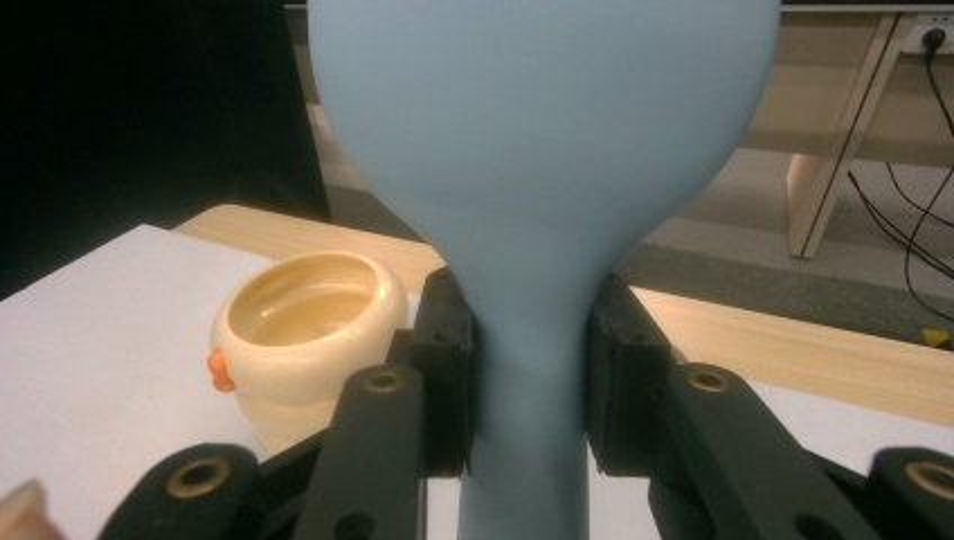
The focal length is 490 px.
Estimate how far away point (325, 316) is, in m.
0.294
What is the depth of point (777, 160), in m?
2.023
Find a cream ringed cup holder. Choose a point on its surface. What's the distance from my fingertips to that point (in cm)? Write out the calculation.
Where the fingertips would meet: pixel (514, 307), depth ≈ 11.2 cm
Cream ringed cup holder: pixel (307, 325), depth ≈ 29.1 cm
Ahead = object depth - fingertip depth = 29.1 - 11.2 = 17.9 cm
Right of the fingertips ≈ -10.9 cm
Down from the fingertips ≈ 2.4 cm
Distance = √(ahead² + right² + down²) = √(17.9² + (-10.9)² + 2.4²) = 21.1 cm
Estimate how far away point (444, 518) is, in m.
0.255
